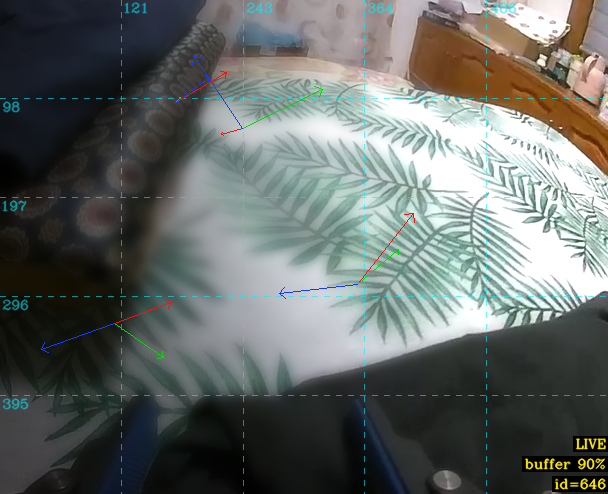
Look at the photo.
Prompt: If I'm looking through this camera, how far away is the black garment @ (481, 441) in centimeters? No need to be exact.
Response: I'd say 12 cm.

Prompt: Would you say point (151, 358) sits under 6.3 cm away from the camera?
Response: no

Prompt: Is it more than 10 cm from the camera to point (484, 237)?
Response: yes

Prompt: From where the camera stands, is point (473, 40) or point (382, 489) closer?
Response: I'd say point (382, 489).

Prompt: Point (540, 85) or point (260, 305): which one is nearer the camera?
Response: Point (260, 305) sits closer.

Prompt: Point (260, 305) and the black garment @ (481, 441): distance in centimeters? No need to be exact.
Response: Roughly 10 cm.

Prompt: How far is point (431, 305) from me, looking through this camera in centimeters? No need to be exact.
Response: Point (431, 305) sits about 18 cm away.

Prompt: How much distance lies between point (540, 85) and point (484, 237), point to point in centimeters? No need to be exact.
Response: Estimated: 160 cm.

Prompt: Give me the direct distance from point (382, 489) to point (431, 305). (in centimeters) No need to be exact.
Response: Straight line: 11 cm.

